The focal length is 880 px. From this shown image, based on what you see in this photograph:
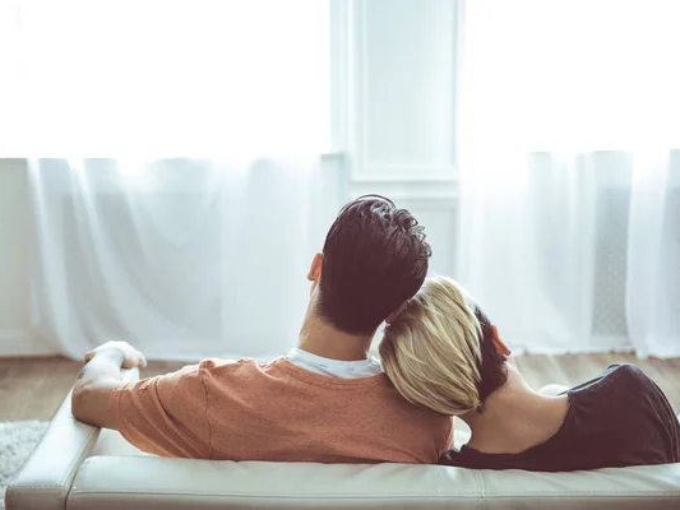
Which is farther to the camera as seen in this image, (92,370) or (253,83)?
(253,83)

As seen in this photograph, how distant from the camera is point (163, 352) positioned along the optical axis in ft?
11.6

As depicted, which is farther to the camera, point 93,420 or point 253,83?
point 253,83

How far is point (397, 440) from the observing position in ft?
4.48

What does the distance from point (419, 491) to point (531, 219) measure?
2.51 meters

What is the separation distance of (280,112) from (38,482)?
92.9 inches

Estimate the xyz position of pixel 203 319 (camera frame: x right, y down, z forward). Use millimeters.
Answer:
(-556, 262, 3560)

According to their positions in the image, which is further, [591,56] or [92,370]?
[591,56]

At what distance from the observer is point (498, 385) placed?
141 centimetres

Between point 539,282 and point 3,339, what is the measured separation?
2.21 m

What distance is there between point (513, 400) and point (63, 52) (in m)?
2.53

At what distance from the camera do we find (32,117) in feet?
11.0

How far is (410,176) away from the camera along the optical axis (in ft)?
11.3

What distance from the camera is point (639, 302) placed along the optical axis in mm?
3574

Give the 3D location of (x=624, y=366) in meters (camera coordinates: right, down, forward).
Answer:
(0.45, 0.18, 1.40)

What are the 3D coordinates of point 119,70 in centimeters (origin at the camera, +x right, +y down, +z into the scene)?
(-84, -70, 333)

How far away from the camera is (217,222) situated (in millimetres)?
3487

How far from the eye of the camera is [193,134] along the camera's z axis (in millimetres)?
3386

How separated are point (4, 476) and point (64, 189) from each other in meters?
1.31

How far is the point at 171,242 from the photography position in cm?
348

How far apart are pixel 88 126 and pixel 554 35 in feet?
6.01
